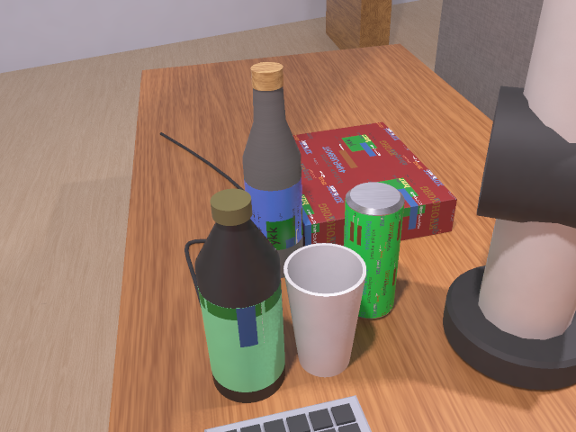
Please tell me the depth of the surface at 558,118 as seen from the camera. (Unit: mm)
383
Looking at this photo, what's the depth of the bottle near 241,301 (mm)?
413
What's the z-distance of the surface at 325,190 from the camera (mm)?
674
